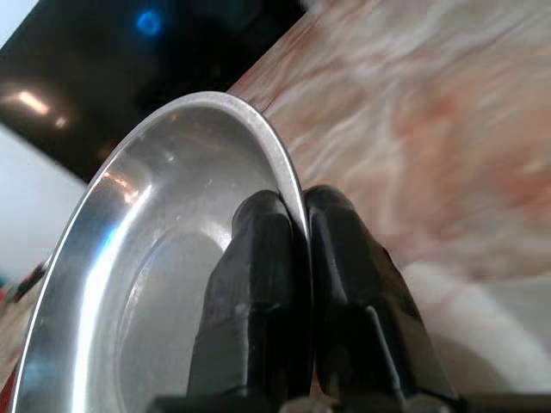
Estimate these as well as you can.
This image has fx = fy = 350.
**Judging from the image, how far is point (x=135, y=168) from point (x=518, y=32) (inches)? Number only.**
11

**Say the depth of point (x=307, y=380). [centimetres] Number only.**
7

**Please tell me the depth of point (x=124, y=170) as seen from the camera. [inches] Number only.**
8

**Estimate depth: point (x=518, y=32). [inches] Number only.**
10

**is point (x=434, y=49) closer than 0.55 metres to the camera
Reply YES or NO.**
YES

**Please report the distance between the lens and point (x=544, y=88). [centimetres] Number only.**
20

